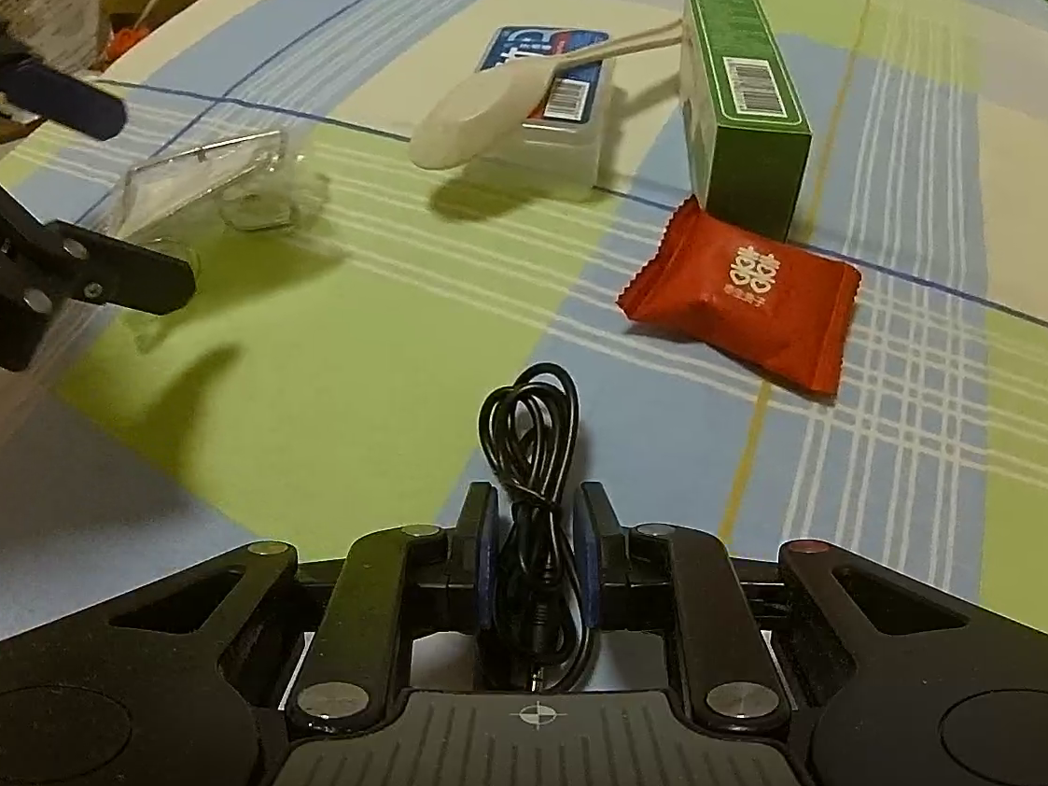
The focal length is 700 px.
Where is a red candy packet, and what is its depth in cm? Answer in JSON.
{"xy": [774, 306], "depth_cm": 20.0}
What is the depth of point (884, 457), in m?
0.183
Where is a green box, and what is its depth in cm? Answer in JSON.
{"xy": [748, 133], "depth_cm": 19.8}
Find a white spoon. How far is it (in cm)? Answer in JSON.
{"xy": [494, 100], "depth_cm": 23.8}
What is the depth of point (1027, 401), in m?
0.193
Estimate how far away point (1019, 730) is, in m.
0.045
